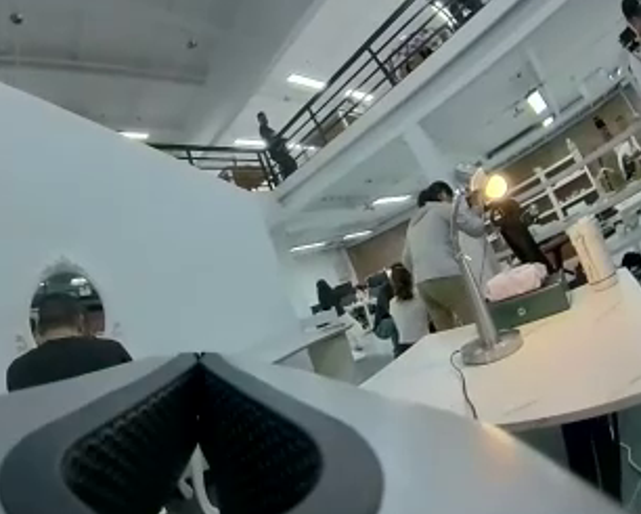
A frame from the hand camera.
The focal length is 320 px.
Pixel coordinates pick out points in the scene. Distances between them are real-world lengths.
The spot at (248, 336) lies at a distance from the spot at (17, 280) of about 166.5 cm.
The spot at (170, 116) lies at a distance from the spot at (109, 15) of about 289.8 cm.
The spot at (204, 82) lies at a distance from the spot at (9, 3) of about 408.8 cm.
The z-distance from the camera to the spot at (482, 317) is 79.2 cm.
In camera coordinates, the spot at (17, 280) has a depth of 128.5 cm.
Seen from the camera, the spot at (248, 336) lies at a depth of 241.5 cm.
